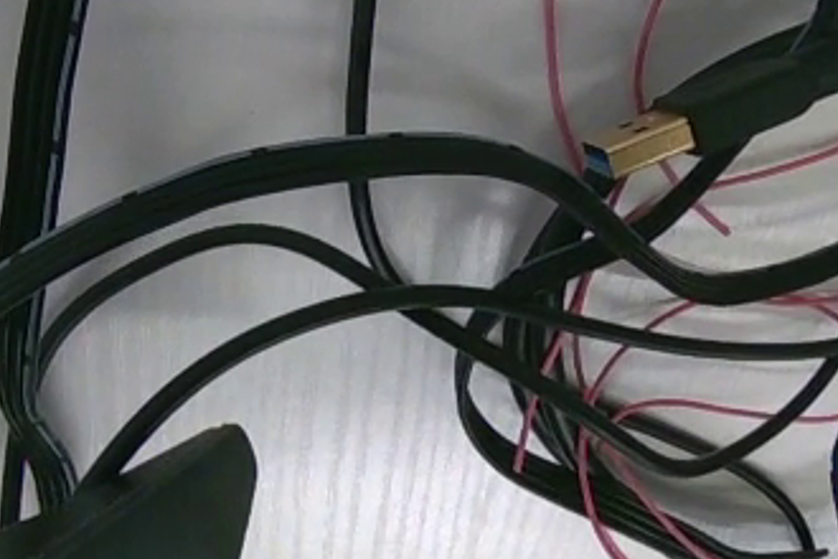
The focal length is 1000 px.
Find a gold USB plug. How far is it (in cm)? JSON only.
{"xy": [653, 138], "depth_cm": 14.8}
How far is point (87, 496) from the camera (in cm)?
11.1
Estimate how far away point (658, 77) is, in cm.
16.3
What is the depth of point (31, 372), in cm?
16.4
